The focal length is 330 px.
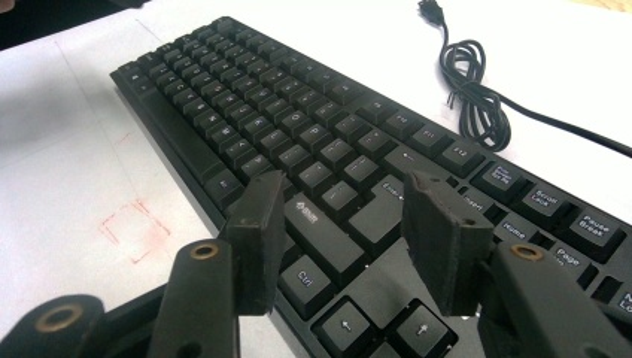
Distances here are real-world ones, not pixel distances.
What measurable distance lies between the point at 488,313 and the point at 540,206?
0.292 ft

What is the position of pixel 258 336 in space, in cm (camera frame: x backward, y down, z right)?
(-13.9, 6.8, -2.4)

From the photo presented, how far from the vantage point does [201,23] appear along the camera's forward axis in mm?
368

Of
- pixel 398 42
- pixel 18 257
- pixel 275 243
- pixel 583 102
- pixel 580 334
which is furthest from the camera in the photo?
pixel 398 42

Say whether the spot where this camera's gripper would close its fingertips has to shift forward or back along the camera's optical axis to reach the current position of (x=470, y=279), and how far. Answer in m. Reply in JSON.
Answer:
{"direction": "back", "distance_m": 0.040}

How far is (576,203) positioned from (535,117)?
0.04 m

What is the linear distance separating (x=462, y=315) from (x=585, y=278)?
3.03 inches

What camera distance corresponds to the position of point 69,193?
213 mm

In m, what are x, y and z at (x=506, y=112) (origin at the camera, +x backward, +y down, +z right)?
(-0.209, -0.043, 0.124)

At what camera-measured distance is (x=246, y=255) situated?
7.3 cm

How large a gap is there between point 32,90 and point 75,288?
0.859ft

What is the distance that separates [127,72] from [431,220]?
292mm

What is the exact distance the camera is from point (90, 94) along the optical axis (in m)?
0.30

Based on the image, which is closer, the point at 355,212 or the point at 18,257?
the point at 355,212

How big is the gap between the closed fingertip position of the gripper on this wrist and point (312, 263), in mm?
39

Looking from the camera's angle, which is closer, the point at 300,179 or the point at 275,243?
the point at 275,243

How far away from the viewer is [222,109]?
21.8 cm

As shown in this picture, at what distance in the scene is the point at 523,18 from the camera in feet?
0.94

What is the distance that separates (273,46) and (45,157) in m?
0.19

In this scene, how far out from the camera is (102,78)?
0.31m

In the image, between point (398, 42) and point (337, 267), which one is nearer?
point (337, 267)

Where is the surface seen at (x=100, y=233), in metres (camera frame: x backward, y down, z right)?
(-0.188, 0.032, -0.125)

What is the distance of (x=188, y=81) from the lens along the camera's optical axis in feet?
0.83

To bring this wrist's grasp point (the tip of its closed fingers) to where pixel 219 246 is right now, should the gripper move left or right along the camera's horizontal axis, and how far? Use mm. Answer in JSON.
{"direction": "left", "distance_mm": 29}

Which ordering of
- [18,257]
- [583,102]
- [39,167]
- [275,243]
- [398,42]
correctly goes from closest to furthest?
[275,243] < [18,257] < [583,102] < [39,167] < [398,42]

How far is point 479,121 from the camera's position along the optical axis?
7.93 inches

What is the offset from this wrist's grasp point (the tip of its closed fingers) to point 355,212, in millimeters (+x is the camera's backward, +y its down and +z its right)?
(-41, 10, 10)
